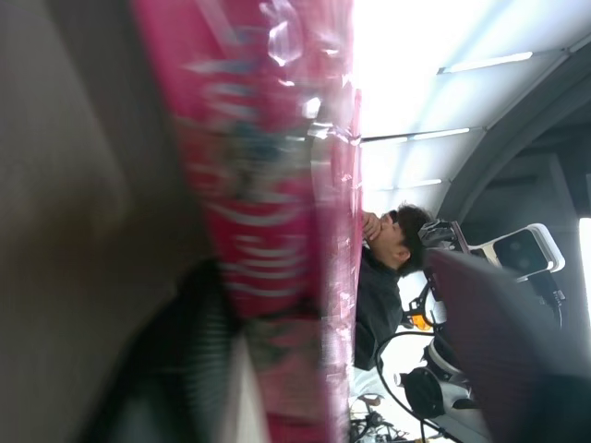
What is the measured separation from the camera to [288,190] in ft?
0.207

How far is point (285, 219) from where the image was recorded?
6.5 cm

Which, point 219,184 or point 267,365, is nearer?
point 219,184

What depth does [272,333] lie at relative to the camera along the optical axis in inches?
3.20

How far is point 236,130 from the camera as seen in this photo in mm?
60

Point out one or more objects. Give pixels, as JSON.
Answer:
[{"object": "person", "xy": [383, 278]}]

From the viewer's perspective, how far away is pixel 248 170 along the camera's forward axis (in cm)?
6.2

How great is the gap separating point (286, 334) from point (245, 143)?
44 millimetres

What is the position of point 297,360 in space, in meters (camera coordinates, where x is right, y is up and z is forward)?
(0.000, -0.033, 0.087)

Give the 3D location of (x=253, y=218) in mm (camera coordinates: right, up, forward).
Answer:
(-8, 1, 65)

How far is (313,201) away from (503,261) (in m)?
0.328

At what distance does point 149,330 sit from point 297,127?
0.148ft

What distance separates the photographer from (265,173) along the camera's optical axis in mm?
62

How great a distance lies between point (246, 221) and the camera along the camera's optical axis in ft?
0.216

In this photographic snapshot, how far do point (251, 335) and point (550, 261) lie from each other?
0.322m

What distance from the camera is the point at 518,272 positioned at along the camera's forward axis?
12.77 inches
